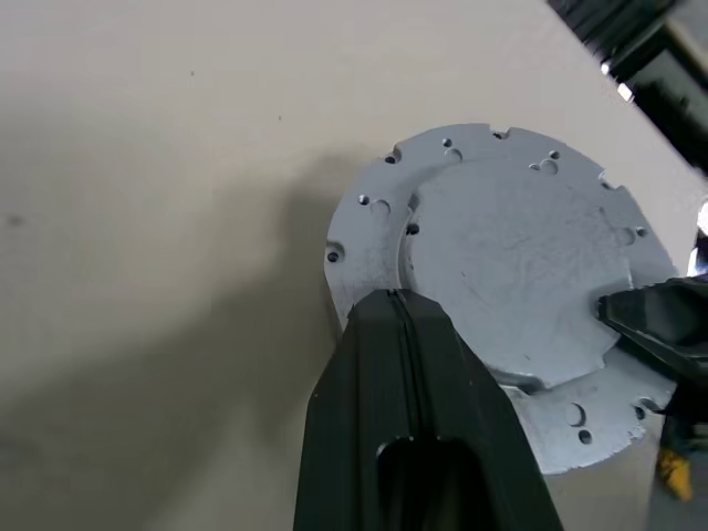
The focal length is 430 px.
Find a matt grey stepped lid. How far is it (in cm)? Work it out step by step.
Location: (519, 256)
Opposite edges: (364, 170), (671, 390)
Size in pixels = √((671 - 364)² + (390 - 170)²) = 378 px
Physical size ≈ 9.9 cm
Depth = focal length · physical size / size in pixels = 430 · 9.9 / 378 = 11.3 cm
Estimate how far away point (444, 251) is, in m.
0.109
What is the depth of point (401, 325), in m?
0.074
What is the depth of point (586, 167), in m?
0.135
